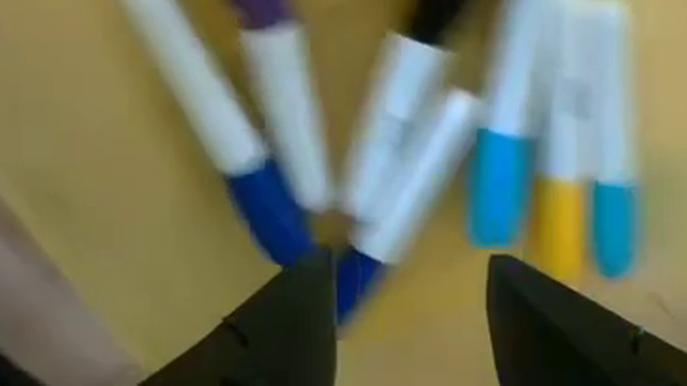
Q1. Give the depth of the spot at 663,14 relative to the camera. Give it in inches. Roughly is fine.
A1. about 6 inches

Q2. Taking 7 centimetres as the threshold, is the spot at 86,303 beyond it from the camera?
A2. yes

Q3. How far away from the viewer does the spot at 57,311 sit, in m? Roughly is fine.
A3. about 0.18 metres

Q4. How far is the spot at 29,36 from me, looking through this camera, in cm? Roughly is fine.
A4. about 14 centimetres

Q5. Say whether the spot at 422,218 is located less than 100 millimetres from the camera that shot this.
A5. no

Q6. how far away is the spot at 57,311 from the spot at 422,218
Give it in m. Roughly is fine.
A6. about 0.11 metres

